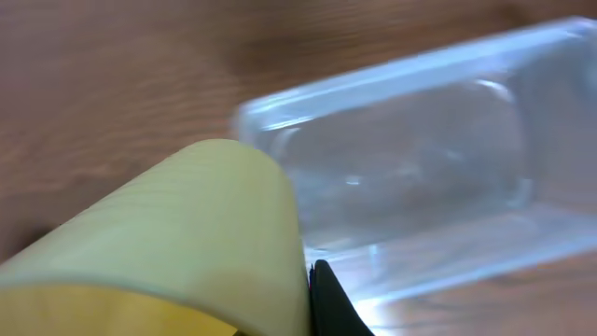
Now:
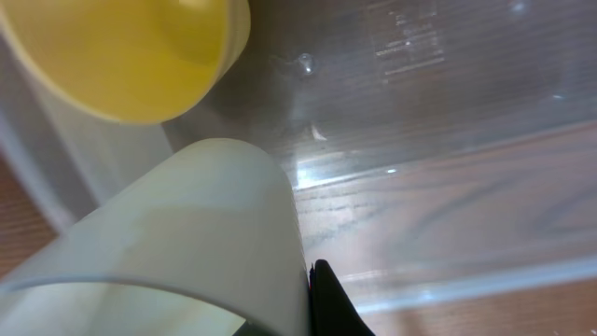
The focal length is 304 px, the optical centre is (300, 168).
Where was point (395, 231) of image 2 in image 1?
[407, 282]
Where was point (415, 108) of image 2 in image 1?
[409, 204]
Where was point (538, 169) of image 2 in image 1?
[483, 238]
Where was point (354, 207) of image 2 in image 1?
[380, 266]
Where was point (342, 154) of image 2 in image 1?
[372, 231]
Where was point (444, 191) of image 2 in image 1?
[433, 253]
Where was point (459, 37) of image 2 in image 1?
[426, 169]
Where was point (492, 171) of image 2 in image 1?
[458, 240]
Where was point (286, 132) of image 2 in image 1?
[340, 218]
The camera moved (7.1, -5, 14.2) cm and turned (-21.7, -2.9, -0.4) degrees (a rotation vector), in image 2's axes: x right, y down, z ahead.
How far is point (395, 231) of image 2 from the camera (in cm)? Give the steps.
Match in image 1: (407, 282)
Lens distortion: small
Corrected for the turn = (407, 282) rotated by (21.7, 2.9, 0.4) degrees = (417, 164)
Disparity in y = 164 - 231 = -67 px
Pixels from centre = 164 - 168 = -4 px
Depth = (focal length · move down - pixels from centre · move ahead) / disparity = (304 · (-5) - (-4) · 14.2) / (-67) = (-1520 - (-56.8)) / (-67) = -1463.2 / (-67) = 21.8 cm
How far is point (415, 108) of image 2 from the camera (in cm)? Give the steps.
Match in image 1: (409, 204)
Lens distortion: small
Corrected for the turn = (409, 204) rotated by (21.7, 2.9, 0.4) degrees = (430, 87)
Disparity in y = 87 - 108 = -21 px
Pixels from centre = 87 - 168 = -81 px
Depth = (focal length · move down - pixels from centre · move ahead) / disparity = (304 · (-5) - (-81) · 14.2) / (-21) = (-1520 - (-1150.2)) / (-21) = -369.8 / (-21) = 17.6 cm
